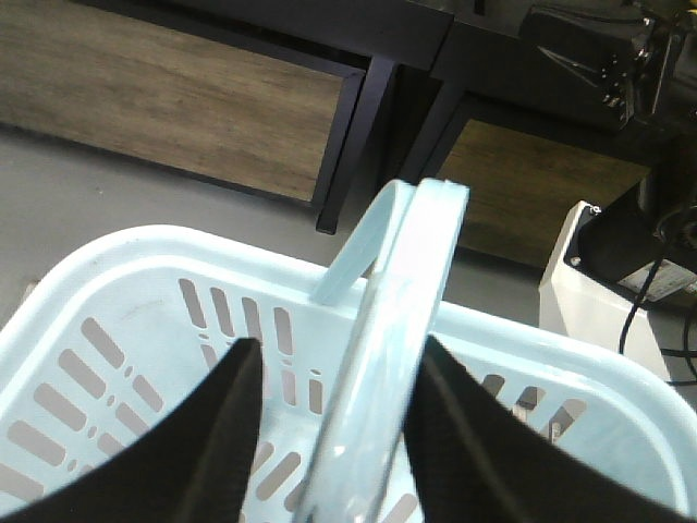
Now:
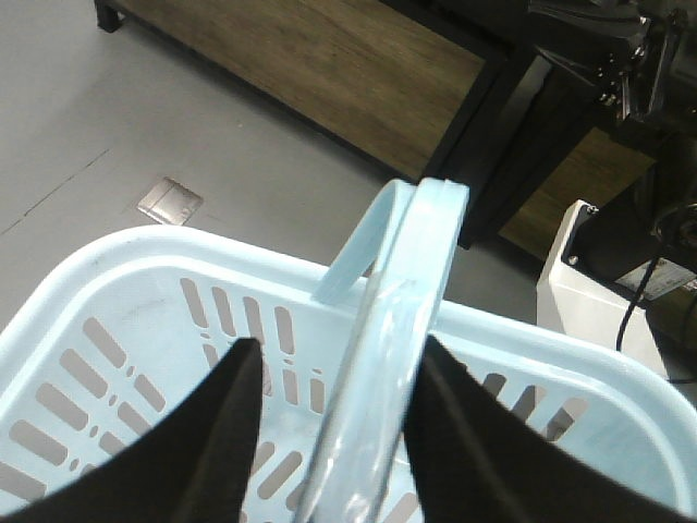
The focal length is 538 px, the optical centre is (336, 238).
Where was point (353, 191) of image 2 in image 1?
[252, 224]
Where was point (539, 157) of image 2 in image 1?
[424, 156]
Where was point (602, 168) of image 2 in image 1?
[487, 154]
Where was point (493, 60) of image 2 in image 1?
[351, 76]
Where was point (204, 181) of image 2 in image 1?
hidden
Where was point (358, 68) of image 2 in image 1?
[212, 109]
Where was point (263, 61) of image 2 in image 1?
[102, 122]
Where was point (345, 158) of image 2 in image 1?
[228, 193]
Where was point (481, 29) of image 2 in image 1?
[330, 49]
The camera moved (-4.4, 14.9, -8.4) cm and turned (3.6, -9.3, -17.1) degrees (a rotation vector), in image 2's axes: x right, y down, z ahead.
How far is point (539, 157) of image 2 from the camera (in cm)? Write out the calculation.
Same point in image 1: (424, 156)
Lens distortion: small
Without the rotation = (424, 156) rotated by (-3.6, 9.3, 17.1) degrees = (531, 231)
Shift in y = 231 - 157 = 74 px
Pixels from centre = 231 - 238 = -7 px
Depth = (focal length * move down - pixels from centre * move ahead) / shift = (538 * 14.9 - (-7) * (-8.4)) / 74 = (8016.2 - 58.8) / 74 = 7957.4 / 74 = 107.5 cm
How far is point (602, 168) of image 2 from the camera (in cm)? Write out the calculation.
Same point in image 1: (487, 154)
Lens distortion: small
Without the rotation = (487, 154) rotated by (-3.6, 9.3, 17.1) degrees = (599, 248)
Shift in y = 248 - 168 = 80 px
Pixels from centre = 248 - 238 = 10 px
Depth = (focal length * move down - pixels from centre * move ahead) / shift = (538 * 14.9 - 10 * (-8.4)) / 80 = (8016.2 - (-84)) / 80 = 8100.2 / 80 = 101.3 cm
